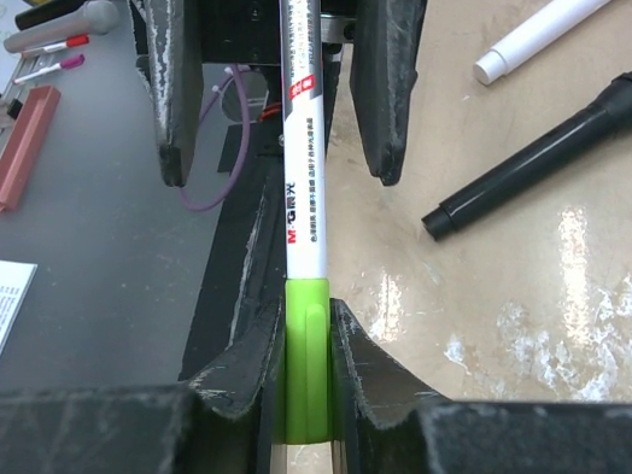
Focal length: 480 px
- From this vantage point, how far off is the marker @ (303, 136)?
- around 11.9 cm
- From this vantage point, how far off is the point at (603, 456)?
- around 3.1 cm
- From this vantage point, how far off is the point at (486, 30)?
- around 51.6 cm
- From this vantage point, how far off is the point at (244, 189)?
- around 52.4 cm
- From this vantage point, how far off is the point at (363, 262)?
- around 44.6 cm
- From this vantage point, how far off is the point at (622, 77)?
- around 39.2 cm
